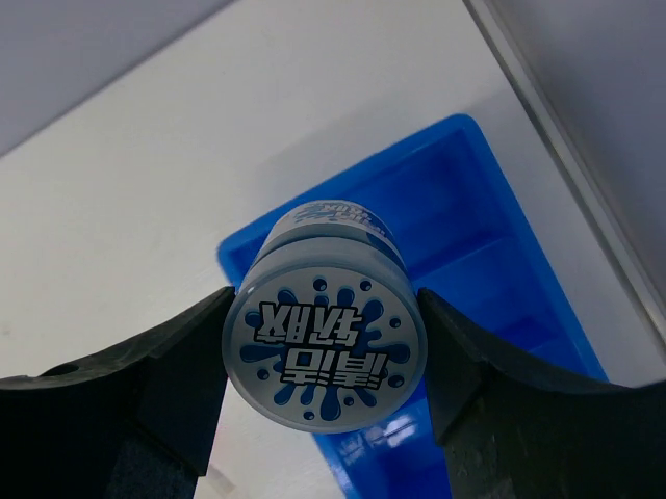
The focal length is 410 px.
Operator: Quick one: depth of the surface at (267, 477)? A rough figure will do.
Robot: 38 centimeters
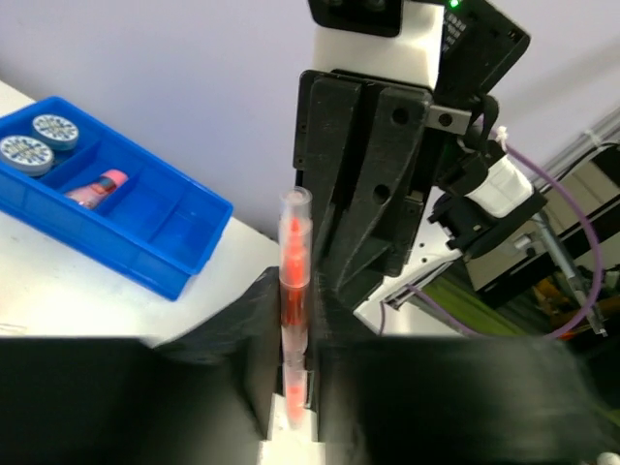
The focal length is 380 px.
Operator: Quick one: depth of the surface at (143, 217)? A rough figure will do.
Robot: 67 centimeters
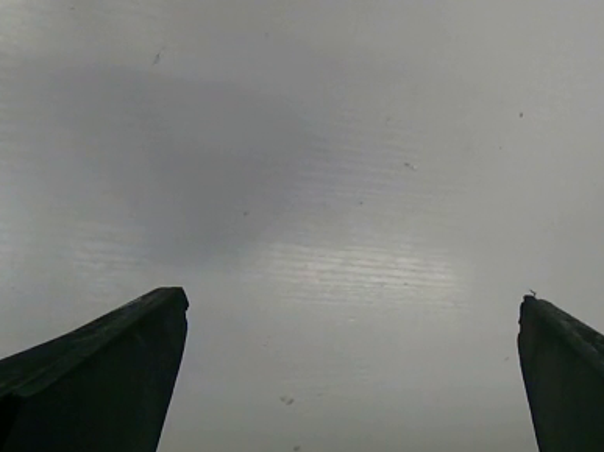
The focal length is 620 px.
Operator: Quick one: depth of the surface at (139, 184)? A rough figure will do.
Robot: 30 centimeters
